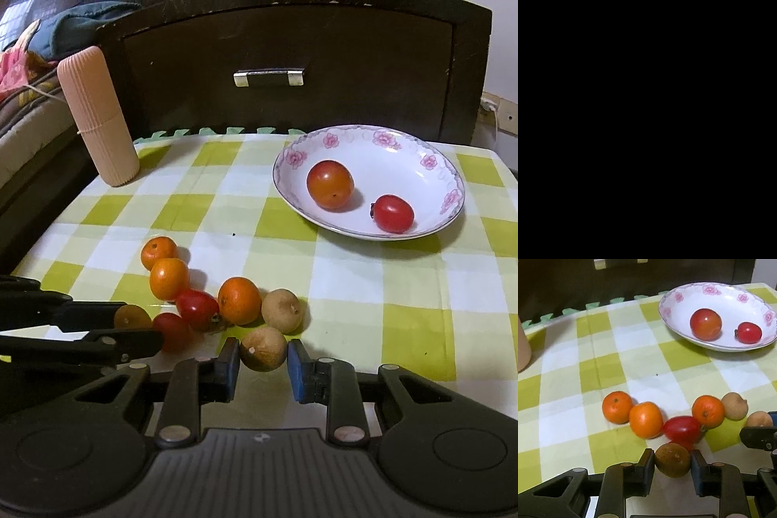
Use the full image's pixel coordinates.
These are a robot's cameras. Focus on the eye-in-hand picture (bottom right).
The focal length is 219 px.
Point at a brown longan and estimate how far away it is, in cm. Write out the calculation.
Position in the image: (673, 461)
Edges: (673, 443), (673, 478)
Apparent span = 478 - 443 = 35 px
True span ≈ 2.5 cm
Depth = focal length * true span / apparent span = 219 * 2.5 / 35 = 15.6 cm
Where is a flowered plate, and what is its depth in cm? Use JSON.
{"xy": [733, 302], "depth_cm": 34.7}
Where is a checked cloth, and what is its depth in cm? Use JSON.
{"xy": [581, 370], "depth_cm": 26.3}
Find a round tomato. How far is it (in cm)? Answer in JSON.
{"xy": [705, 324], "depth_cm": 26.8}
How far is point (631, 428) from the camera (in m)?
0.203
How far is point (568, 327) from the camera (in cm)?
31.7
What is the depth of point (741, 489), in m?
0.080
